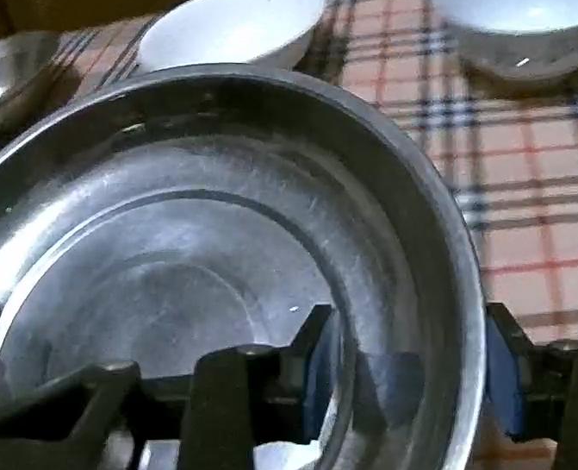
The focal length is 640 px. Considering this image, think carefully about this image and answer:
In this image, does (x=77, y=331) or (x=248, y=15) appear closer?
(x=77, y=331)

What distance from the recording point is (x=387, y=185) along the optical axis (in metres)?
0.174

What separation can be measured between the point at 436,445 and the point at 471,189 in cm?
24.5

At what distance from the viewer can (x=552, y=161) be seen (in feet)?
1.156

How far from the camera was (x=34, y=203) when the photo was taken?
0.755ft

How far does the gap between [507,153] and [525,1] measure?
14.9cm

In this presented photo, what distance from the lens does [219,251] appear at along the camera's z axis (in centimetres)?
20.4

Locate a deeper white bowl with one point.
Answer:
[528,17]

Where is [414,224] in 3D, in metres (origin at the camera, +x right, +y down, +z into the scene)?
(0.032, -0.003, 0.163)

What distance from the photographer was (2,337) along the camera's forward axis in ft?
0.695

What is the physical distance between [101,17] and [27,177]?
2.391 feet

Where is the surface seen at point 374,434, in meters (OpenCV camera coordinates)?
(0.020, 0.049, 0.153)

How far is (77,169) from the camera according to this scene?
231 millimetres

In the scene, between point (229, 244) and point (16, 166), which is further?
point (16, 166)

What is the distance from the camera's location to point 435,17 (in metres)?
0.507

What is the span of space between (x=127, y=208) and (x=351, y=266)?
8.9cm

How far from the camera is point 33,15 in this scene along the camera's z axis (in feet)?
2.945

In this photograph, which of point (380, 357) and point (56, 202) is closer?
point (380, 357)
